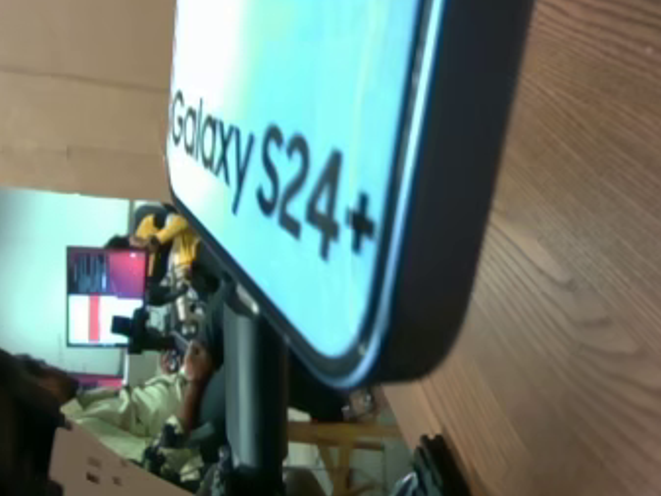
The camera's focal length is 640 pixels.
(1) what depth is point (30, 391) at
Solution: 311 millimeters
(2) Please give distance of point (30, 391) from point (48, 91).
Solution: 532 millimeters
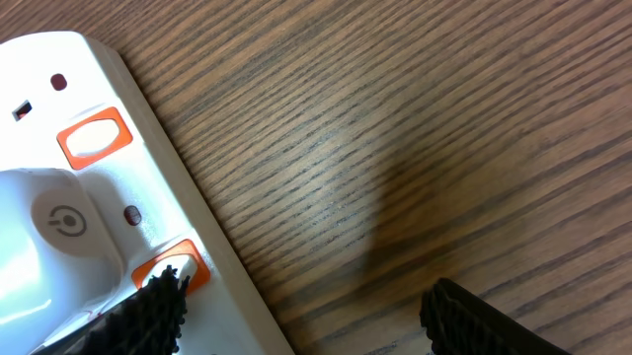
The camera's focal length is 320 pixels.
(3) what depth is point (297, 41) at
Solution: 124 millimeters
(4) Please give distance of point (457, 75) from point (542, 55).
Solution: 28 millimeters
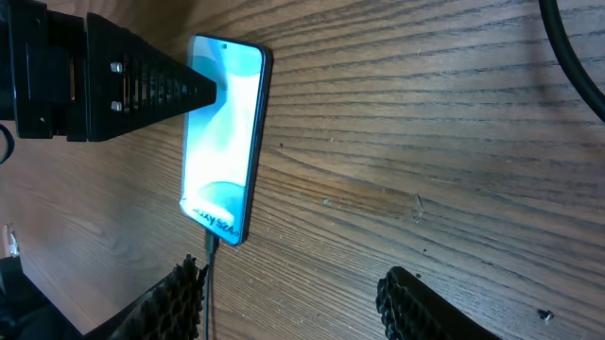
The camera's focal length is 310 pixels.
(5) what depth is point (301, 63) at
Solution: 195 millimeters
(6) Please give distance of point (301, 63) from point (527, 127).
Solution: 127 millimeters
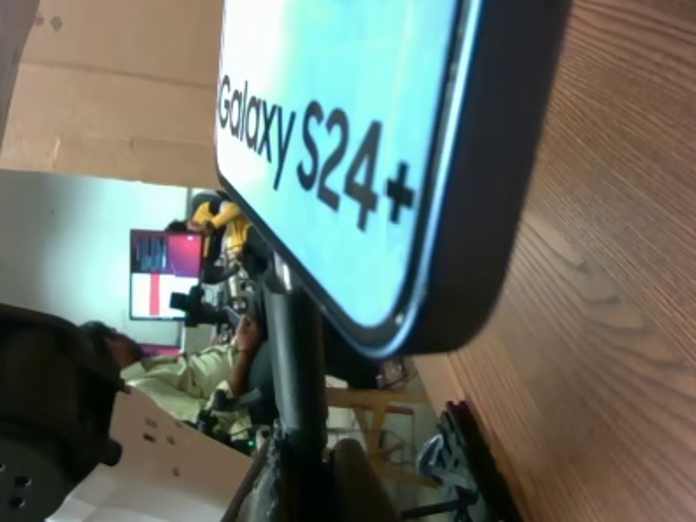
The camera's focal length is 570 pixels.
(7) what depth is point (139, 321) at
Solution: 3440 millimeters
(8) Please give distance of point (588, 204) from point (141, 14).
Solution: 587 millimeters
